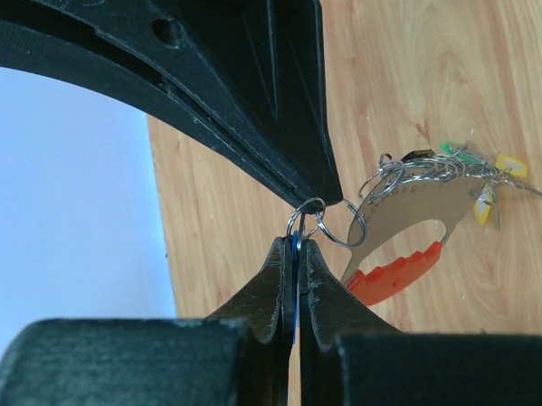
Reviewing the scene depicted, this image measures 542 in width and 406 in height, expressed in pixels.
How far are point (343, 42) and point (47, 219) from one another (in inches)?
19.83

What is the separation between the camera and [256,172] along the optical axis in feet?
0.455

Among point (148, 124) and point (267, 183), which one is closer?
point (267, 183)

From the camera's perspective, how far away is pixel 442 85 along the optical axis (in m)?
0.337

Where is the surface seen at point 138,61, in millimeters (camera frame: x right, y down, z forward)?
(-40, -43, 121)

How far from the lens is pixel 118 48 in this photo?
0.118m

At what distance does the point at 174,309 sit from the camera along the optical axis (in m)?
0.711

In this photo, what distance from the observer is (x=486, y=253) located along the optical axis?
0.318m

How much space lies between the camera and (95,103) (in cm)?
69.5

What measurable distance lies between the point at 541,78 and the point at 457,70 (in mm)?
67

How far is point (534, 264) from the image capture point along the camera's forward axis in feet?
0.957

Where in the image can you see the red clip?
(389, 275)

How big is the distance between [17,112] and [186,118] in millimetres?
611

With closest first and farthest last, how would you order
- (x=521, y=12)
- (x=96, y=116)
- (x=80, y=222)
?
(x=521, y=12) < (x=80, y=222) < (x=96, y=116)

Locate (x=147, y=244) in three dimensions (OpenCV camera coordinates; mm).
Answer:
(-217, 74, 711)

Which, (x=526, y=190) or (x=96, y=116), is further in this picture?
(x=96, y=116)

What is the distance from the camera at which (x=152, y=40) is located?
108 mm

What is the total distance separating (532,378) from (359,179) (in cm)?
38.4

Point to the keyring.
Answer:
(335, 223)
